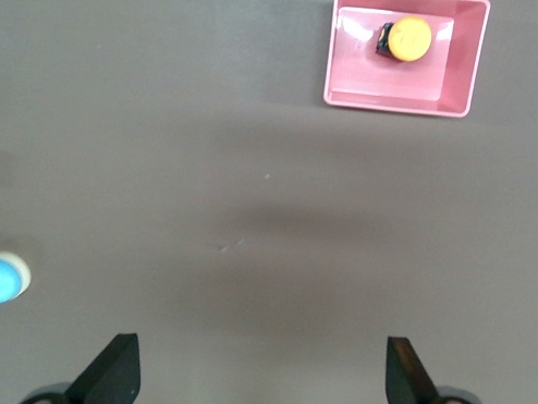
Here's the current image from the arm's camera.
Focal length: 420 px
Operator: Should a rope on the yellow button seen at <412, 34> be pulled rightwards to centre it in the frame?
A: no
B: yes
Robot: A
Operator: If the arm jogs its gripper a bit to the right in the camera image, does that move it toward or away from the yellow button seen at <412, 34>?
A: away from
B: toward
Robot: B
